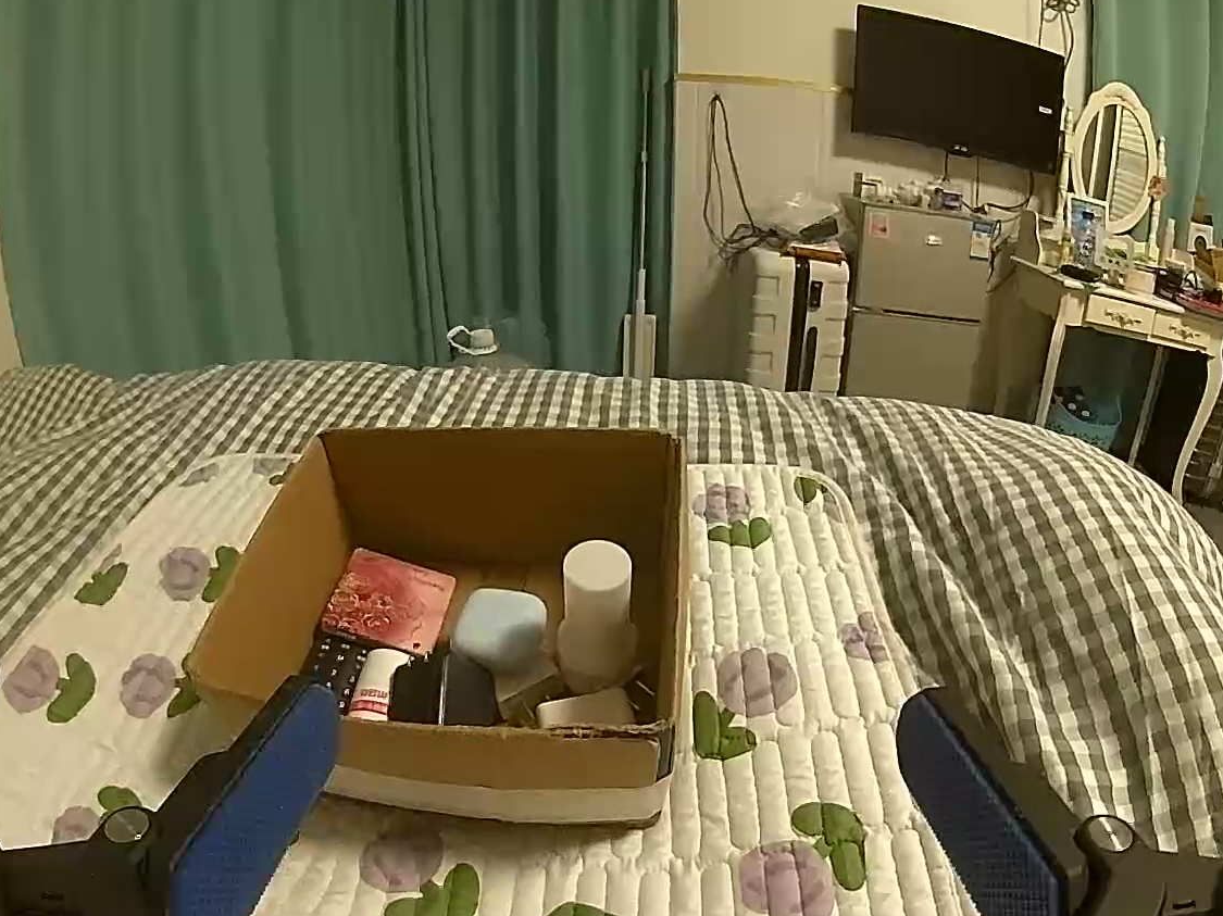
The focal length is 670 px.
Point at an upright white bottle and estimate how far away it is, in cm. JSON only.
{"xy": [595, 610], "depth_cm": 31.4}
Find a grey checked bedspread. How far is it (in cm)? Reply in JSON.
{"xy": [1057, 501], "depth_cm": 36.4}
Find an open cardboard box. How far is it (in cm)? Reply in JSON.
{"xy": [503, 756], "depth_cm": 24.7}
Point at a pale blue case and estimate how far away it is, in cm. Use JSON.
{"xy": [498, 627], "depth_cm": 34.8}
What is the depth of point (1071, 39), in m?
1.487
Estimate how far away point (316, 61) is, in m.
1.405
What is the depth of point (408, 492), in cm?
40.6
